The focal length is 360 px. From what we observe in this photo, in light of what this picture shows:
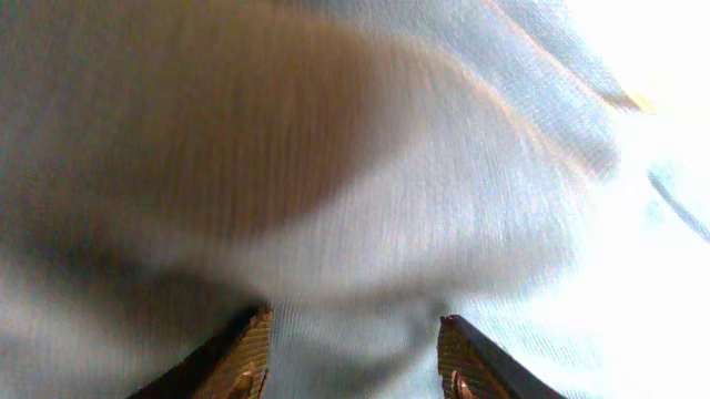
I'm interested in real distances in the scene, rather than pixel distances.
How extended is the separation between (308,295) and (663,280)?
130 millimetres

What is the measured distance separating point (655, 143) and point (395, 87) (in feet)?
0.29

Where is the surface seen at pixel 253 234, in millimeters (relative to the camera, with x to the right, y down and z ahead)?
(-27, 9, 96)

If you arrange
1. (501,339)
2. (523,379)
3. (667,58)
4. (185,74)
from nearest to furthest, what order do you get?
(523,379)
(185,74)
(667,58)
(501,339)

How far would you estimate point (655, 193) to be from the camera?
0.12m

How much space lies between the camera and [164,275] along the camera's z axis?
9.7 cm

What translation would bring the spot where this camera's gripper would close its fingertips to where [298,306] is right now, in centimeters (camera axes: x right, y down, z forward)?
(-1.6, -0.2, 1.1)

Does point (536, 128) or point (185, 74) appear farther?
point (536, 128)

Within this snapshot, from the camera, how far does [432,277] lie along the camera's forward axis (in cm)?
11.1

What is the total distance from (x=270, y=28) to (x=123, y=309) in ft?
0.28

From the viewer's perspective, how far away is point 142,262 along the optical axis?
95 millimetres

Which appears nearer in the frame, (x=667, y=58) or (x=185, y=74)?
(x=185, y=74)

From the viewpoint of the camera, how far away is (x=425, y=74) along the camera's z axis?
9.0 cm

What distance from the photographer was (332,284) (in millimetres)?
105

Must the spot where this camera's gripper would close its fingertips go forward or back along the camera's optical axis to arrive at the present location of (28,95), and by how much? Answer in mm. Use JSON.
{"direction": "back", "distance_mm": 18}

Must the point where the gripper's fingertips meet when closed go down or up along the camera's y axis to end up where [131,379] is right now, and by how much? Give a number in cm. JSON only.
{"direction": "down", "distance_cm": 2.1}

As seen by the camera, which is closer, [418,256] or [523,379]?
[523,379]

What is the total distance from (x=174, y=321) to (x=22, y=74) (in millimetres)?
70

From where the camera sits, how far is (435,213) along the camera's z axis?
10.3 centimetres

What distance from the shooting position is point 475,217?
0.348 feet

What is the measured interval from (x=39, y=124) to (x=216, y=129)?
3.8 cm

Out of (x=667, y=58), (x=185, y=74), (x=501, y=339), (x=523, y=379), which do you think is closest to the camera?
(x=523, y=379)

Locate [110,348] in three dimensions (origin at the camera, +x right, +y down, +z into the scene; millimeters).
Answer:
(-71, 43, 103)

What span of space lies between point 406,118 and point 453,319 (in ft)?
0.17

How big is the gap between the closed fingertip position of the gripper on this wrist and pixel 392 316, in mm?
23

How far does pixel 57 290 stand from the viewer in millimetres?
95

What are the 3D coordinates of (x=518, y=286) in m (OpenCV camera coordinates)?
(0.054, 0.029, 0.119)
